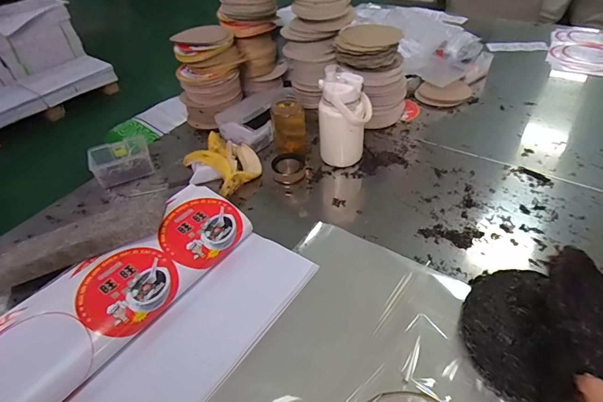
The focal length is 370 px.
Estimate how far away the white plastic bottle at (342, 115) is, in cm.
82.9
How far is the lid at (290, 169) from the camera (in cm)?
85.6
